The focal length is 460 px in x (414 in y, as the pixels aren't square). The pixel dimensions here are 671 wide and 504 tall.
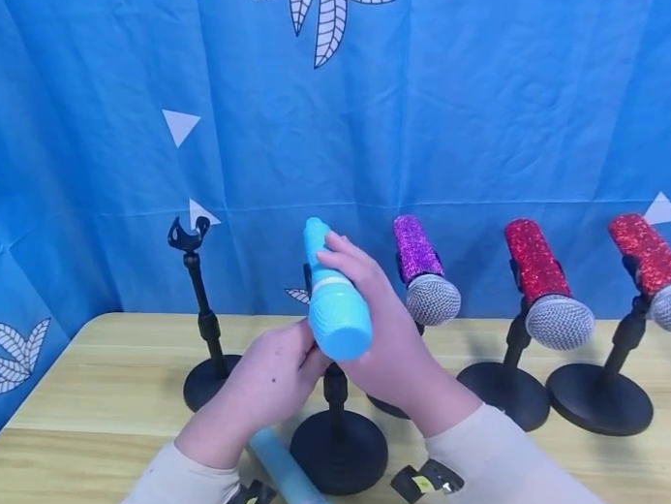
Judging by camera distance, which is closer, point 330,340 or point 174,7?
point 330,340

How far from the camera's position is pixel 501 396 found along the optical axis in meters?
0.602

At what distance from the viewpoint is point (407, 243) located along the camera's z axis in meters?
0.528

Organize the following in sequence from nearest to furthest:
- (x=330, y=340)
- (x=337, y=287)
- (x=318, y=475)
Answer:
(x=330, y=340), (x=337, y=287), (x=318, y=475)

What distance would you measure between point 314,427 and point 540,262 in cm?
33.2

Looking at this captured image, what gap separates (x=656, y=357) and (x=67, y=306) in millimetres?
888

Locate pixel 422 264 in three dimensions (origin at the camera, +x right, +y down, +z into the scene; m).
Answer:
(0.091, 0.014, 0.497)

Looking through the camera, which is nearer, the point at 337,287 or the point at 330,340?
the point at 330,340

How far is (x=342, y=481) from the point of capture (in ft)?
1.589

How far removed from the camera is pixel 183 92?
57.1 cm

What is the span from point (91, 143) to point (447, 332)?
2.001 ft

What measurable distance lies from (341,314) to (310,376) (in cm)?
10.8

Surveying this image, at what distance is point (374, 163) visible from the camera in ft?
2.011

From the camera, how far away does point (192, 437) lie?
0.357 m

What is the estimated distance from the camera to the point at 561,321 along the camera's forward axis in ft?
1.314

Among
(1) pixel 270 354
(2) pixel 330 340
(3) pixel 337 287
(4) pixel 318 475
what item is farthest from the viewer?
(4) pixel 318 475

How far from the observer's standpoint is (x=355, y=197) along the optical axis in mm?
646

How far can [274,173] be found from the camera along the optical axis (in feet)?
2.043

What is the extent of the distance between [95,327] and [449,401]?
0.643m

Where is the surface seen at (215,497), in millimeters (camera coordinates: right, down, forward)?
(-96, 217, 347)

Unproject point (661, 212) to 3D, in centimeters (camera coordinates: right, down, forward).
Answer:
(41.2, -5.5, 62.9)

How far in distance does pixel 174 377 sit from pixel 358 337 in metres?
0.455
